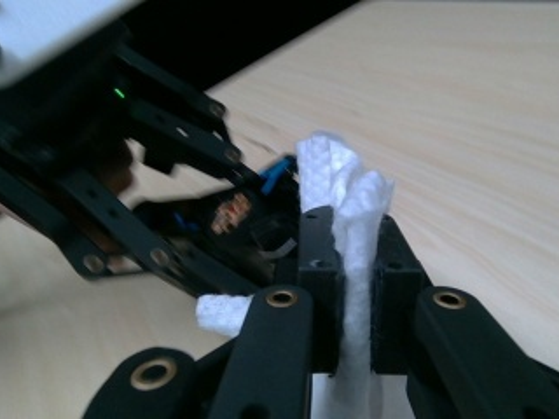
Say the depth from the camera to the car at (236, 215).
approx. 150mm
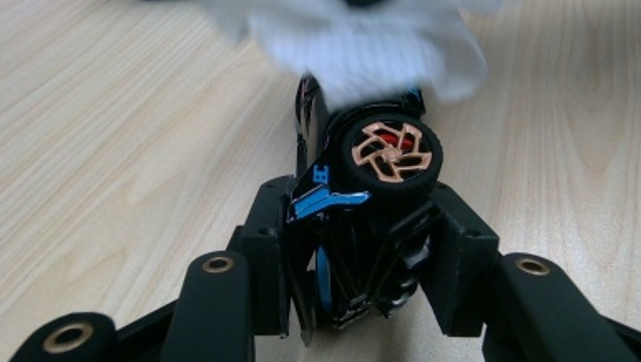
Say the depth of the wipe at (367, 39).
approx. 99mm
